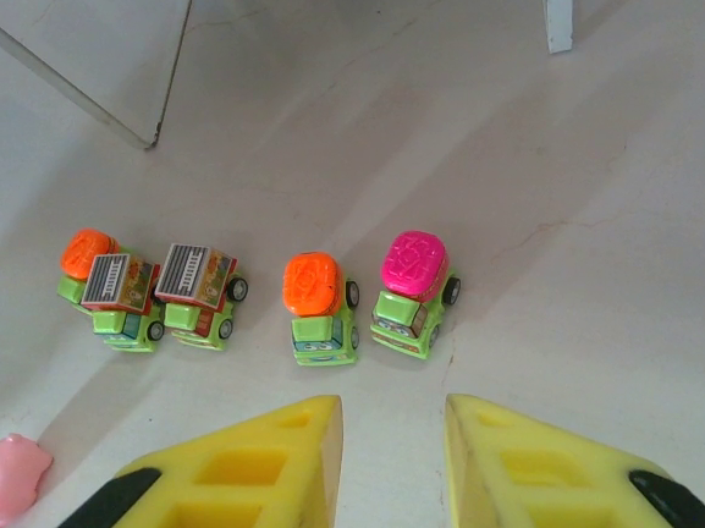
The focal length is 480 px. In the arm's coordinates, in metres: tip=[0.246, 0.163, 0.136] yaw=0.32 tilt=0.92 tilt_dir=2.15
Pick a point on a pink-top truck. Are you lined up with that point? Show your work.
Pink-top truck: at (416, 287)
Where the gripper would land if lowered vertically: (485, 439)
Gap right in the image: about -0.021 m
Gap up in the image: about 0.058 m
Image right, in the arm's axes = (cos(yaw), sin(yaw)) = (cos(0.32), sin(0.32)) = (0.949, 0.315)
Image up, in the arm's axes = (-sin(yaw), cos(yaw)) = (-0.315, 0.949)
Move = gap right * image right + gap up * image up = -0.021 * (0.949, 0.315) + 0.058 * (-0.315, 0.949) = (-0.038, 0.048) m
New position = tip + move = (0.246, 0.163) + (-0.038, 0.048) = (0.208, 0.211) m
Distance to move = sqrt((-0.038)^2 + 0.048^2) = 0.061 m
Lined up (within 0.02 m)? 0.061 >= 0.02, so no
